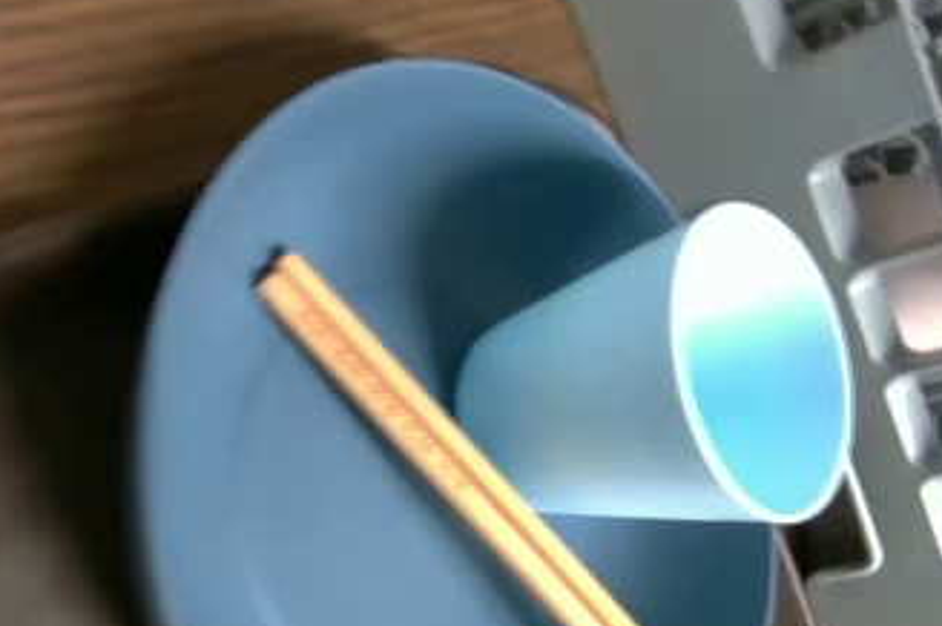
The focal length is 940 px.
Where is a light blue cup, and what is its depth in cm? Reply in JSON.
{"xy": [659, 389], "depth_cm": 20.1}
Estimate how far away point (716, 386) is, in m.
0.260
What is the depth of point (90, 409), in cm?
20.8
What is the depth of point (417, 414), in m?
0.235
